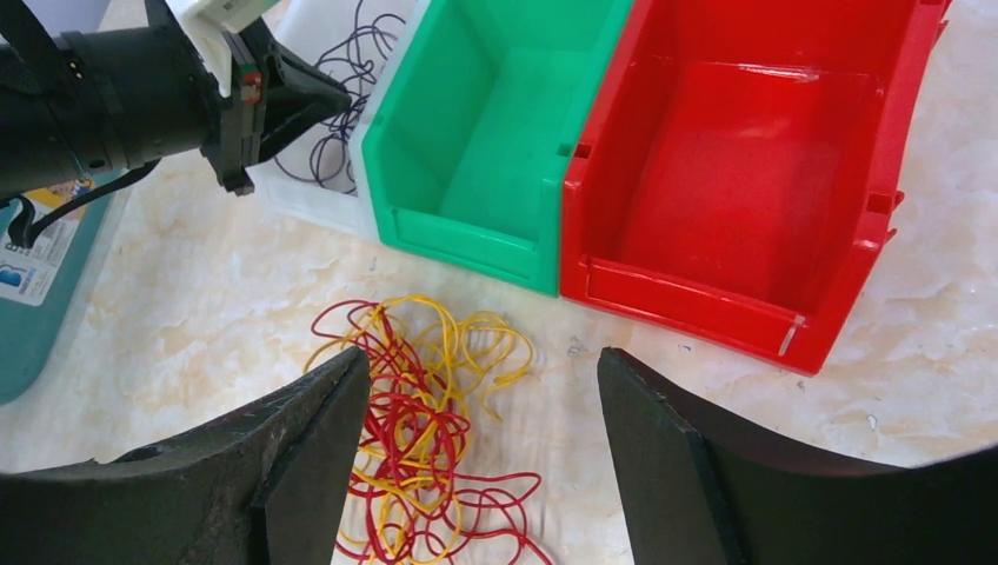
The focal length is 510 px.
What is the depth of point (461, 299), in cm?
31.9
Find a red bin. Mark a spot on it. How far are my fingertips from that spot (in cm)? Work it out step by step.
Where the fingertips would meet: at (485, 356), depth ≈ 14.9 cm
Red bin: at (732, 197), depth ≈ 27.4 cm
Forward = object depth - fingertip depth = 27.4 - 14.9 = 12.5 cm
Right of the fingertips ≈ 13.0 cm
Down from the fingertips ≈ -6.9 cm
Straight-line distance = sqrt(forward^2 + right^2 + down^2) = sqrt(12.5^2 + 13.0^2 + (-6.9)^2) = 19.3 cm
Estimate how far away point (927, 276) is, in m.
0.23
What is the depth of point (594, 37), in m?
0.32
